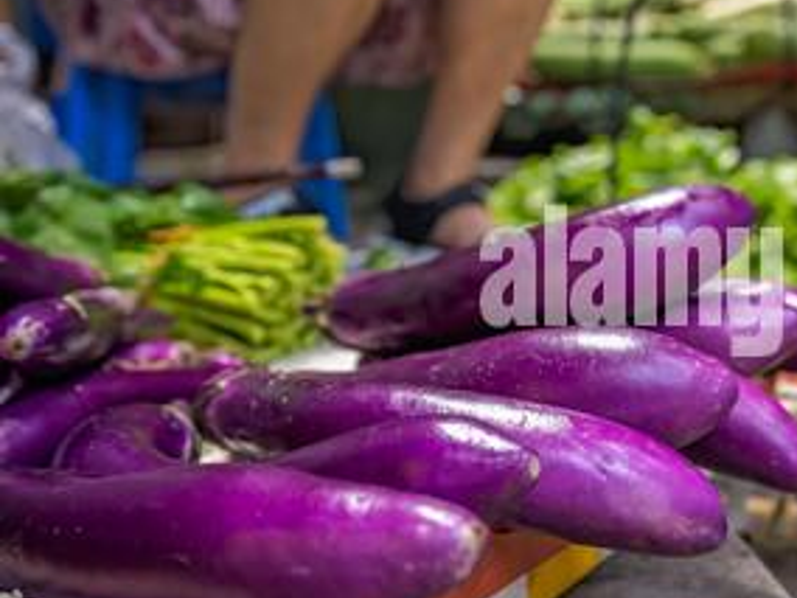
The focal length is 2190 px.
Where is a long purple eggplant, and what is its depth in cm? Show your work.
Location: (565, 444)
Opposite edges: (211, 388), (722, 512)
Size in pixels = √((722 − 211)² + (512 − 388)²) = 526 px
Actual size ≈ 22.0 cm
Distance = focal length × actual size / size in pixels = 2190 × 22.0 / 526 = 91.6 cm
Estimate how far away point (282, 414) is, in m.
0.959
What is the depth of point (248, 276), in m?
1.223
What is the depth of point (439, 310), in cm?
103.1
